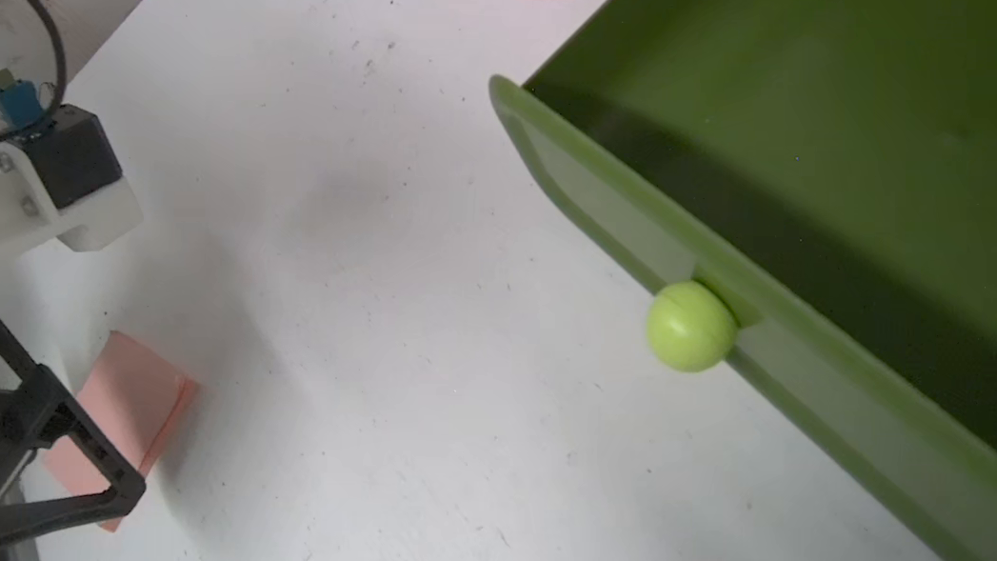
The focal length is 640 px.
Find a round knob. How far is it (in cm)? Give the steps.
Pixel: (694, 326)
Edges: (656, 296), (720, 360)
Apparent size = sqrt((720 - 656)^2 + (360 - 296)^2) = 91 px
Physical size ≈ 2.3 cm
Depth = focal length * physical size / apparent size = 640 * 2.3 / 91 = 16.2 cm
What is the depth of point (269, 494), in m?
0.27
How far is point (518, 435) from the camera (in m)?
0.23
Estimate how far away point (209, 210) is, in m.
0.37
